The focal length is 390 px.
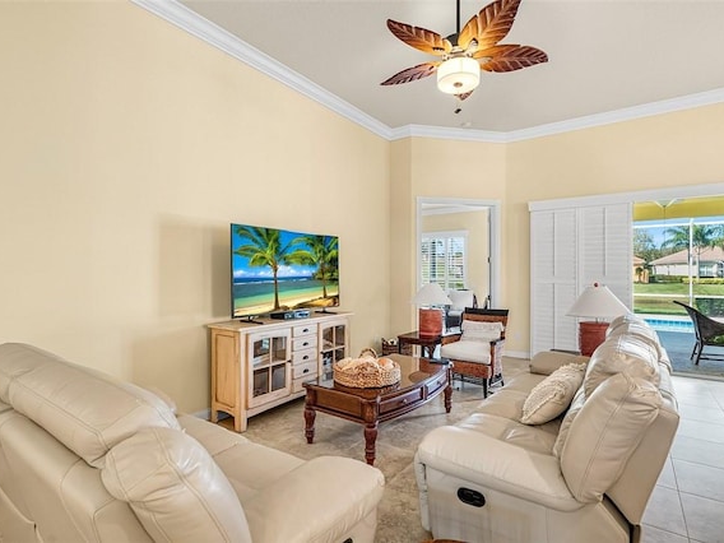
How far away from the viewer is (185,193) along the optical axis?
127 inches

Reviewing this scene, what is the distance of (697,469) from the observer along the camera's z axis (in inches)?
98.9

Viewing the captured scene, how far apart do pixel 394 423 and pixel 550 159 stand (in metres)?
4.30

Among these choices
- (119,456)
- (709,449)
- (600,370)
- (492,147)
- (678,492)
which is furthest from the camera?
(492,147)

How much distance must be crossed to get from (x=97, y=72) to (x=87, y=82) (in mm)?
110

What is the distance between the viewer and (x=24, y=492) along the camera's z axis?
3.77 ft

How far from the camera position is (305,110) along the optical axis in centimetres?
435

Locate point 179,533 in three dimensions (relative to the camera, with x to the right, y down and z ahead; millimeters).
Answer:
(-388, 557, 842)

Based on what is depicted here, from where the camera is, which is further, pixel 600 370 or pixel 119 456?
pixel 600 370

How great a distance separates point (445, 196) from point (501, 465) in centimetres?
445

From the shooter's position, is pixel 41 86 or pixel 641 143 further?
pixel 641 143

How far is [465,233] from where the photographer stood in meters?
9.05

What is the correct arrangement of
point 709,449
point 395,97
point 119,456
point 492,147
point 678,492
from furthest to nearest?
point 492,147 → point 395,97 → point 709,449 → point 678,492 → point 119,456

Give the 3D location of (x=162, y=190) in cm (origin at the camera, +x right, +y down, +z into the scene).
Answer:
(-154, -63, 306)

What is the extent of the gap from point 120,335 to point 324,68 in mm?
3070

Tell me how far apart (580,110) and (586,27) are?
6.12 ft

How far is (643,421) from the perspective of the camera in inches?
50.7

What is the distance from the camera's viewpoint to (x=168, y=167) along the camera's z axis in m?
3.10

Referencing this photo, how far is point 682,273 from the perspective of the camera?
7617 mm

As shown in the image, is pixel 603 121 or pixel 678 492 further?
pixel 603 121

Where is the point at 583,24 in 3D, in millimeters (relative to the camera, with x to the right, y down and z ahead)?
(1849, -2060, 3222)

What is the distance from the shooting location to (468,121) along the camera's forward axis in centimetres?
526

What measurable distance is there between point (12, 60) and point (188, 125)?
1.09 metres
